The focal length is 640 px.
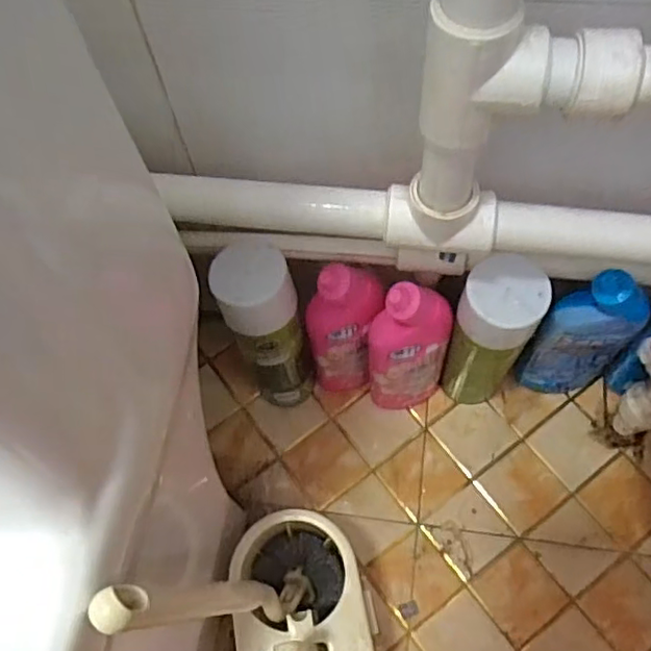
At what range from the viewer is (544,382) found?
66.3 cm

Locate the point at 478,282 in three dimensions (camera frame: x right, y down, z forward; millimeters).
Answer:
(116, -32, 485)

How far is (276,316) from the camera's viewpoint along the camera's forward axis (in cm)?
52.1

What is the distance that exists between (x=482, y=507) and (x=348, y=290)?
285mm

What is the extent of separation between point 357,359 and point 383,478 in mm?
130

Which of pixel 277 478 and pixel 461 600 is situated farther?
pixel 277 478

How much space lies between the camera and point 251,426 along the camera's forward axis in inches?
27.65

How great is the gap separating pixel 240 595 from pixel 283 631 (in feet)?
0.15

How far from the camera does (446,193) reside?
15.16 inches

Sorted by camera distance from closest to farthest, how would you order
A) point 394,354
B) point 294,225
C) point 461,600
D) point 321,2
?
point 321,2 → point 294,225 → point 394,354 → point 461,600

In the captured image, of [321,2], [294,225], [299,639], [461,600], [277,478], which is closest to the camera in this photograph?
[321,2]

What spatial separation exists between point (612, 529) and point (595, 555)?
3.1 cm

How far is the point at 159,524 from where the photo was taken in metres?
0.50

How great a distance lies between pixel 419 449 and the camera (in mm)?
673

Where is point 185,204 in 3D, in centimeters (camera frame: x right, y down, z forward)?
(-9.1, -7.9, 41.8)

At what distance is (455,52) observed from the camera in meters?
0.29

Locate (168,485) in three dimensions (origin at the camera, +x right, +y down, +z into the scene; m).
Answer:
(-0.126, 0.129, 0.515)

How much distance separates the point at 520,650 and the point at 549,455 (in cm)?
18.7

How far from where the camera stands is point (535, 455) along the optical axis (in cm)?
66.3

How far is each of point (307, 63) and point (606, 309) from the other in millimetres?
295

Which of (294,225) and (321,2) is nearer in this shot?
(321,2)

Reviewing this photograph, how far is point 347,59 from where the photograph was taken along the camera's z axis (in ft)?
1.36

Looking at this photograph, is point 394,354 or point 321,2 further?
point 394,354
